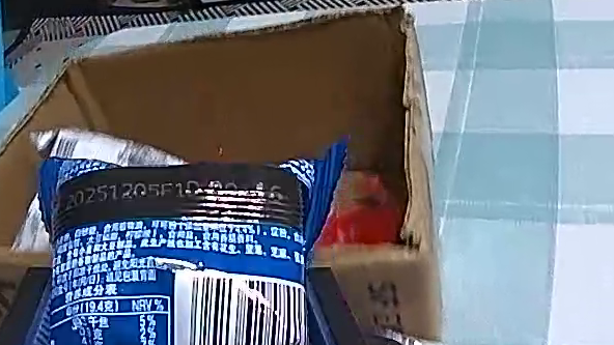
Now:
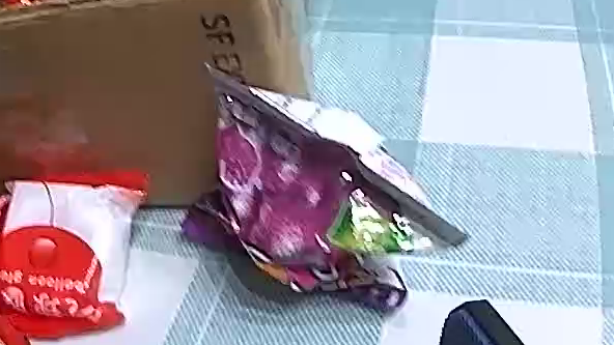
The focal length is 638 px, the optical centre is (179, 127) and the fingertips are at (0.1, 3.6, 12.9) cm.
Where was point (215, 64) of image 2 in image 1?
[376, 323]
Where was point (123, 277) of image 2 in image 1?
out of view
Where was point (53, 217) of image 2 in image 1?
out of view
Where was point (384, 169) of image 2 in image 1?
out of view
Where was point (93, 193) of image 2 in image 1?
out of view
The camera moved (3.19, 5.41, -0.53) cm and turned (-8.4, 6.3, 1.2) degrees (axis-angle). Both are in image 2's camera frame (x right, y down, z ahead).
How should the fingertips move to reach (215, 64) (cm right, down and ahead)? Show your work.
Same point in image 1: (376, 323)
Lens distortion: large, but it mostly cancels out here
Corrected for the turn = (376, 323) rotated by (8.4, -6.3, -1.2) degrees = (299, 217)
Shift in y = 217 - 64 = 153 px
Pixels from centre = 217 - 127 = 90 px
Depth = (focal length * move down - pixels from centre * move ahead) / shift = (638 * 5.41 - 90 * (-0.53)) / 153 = (3451.58 - (-47.7)) / 153 = 3499.28 / 153 = 22.9 cm
Right of the camera = (x - centre x) * depth / focal length = (215 - 179) * 22.9 / 638 = 1.3 cm
Down from the camera = (y - centre y) * depth / focal length = (64 - 127) * 22.9 / 638 = -2.3 cm
Offset = (right, down, depth) - fingertips = (1.3, -2.3, 22.9) - (0.1, 3.6, 12.9) = (1.2, -5.9, 10.0) cm
Between the fingers? no
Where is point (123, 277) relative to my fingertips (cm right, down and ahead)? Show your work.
Same point in image 1: out of view, so can't triangulate
Depth by eye: about 26.3 cm
Right of the camera = (x - centre x) * depth / focal length = (123 - 179) * 26.3 / 638 = -2.3 cm
Down from the camera = (y - centre y) * depth / focal length = (277 - 127) * 26.3 / 638 = 6.2 cm
Offset = (right, down, depth) - fingertips = (-2.3, 6.2, 26.3) - (0.1, 3.6, 12.9) = (-2.4, 2.6, 13.4) cm
Between the fingers? no
